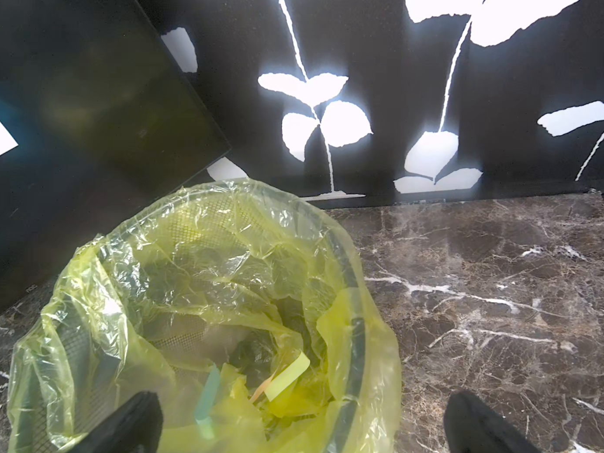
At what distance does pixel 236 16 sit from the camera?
0.35 meters

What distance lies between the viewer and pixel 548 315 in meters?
0.38

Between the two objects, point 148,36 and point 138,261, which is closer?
point 138,261

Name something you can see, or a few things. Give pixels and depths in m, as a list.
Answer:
- yellow bag (101, 341): 0.233 m

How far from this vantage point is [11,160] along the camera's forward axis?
275 mm

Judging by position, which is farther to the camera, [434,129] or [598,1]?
[434,129]

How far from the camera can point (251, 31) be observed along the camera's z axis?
0.36 metres

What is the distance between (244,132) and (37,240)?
0.30 meters

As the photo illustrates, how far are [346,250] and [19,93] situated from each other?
301mm

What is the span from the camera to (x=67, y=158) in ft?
0.97

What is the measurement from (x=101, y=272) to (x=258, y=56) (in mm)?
302

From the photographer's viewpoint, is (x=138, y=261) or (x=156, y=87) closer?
(x=138, y=261)

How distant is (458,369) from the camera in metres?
0.37

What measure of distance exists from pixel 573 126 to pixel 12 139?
0.66m

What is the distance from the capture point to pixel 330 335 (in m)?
0.21

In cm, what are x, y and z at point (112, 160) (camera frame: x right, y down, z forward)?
(-20.6, -6.6, 32.1)

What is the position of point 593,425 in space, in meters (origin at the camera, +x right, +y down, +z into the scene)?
(0.319, 0.204, 0.316)

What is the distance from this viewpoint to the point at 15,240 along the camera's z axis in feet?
1.05
